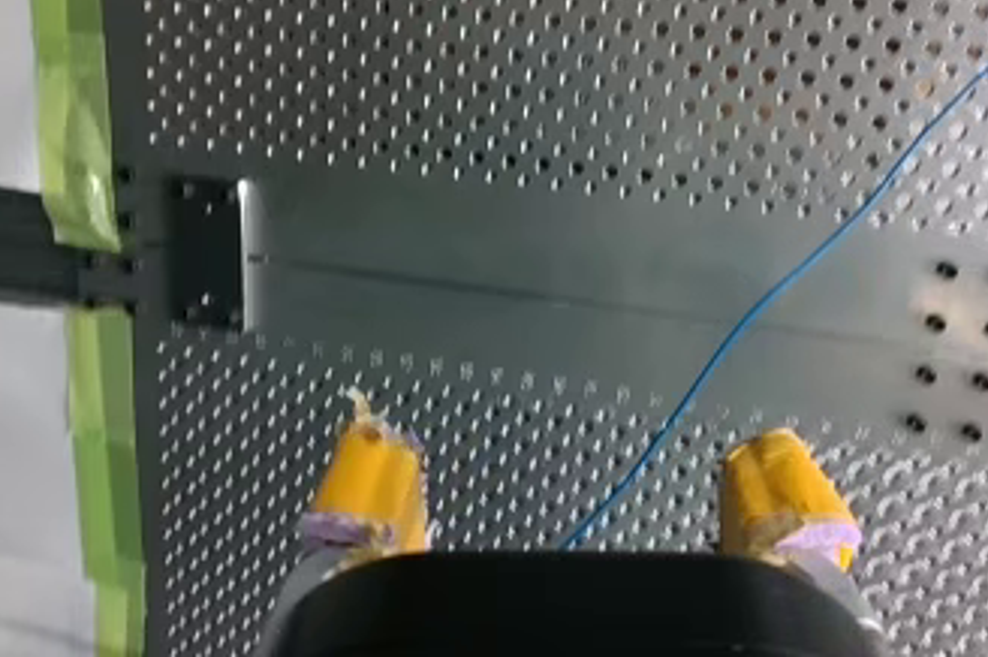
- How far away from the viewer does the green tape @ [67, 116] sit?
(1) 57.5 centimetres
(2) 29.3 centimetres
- 1
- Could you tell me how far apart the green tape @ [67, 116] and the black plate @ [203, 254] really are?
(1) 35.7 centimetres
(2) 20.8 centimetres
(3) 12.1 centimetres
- 3
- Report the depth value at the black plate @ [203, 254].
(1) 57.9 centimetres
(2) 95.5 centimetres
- 1
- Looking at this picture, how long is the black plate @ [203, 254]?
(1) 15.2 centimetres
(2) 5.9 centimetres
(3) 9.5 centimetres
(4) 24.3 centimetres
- 3
